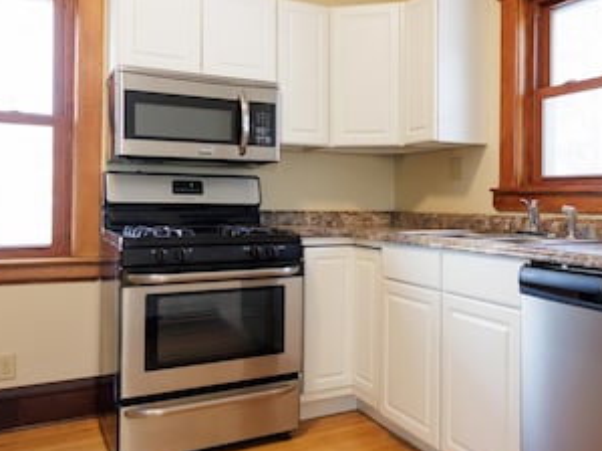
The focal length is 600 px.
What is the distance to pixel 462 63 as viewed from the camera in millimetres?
2788

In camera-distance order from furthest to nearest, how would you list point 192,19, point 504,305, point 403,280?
point 192,19
point 403,280
point 504,305

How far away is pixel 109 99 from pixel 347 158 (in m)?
1.31

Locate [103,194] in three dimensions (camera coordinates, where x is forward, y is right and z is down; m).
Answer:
(2.93, -0.89, -0.15)

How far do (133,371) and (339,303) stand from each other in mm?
922

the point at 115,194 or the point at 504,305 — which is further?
the point at 115,194

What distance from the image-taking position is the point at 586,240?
2106 mm

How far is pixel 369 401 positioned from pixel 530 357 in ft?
3.74

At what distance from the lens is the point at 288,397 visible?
258cm

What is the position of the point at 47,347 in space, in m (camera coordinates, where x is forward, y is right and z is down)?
(2.91, -1.12, 0.54)

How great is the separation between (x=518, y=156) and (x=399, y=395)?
1.19 m

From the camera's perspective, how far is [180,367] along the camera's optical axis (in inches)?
94.9

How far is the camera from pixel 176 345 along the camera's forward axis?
2.42 m

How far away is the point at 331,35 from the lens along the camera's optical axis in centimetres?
310

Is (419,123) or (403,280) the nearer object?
(403,280)

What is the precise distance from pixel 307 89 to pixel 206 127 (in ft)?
1.98

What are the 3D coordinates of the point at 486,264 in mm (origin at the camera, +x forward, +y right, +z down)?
(1902, 613, 130)

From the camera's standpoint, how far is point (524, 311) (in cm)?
172

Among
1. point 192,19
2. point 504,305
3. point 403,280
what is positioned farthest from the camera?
point 192,19

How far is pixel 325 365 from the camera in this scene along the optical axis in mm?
2778

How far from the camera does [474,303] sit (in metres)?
1.97

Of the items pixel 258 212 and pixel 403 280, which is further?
pixel 258 212

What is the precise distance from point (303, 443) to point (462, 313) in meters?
0.96
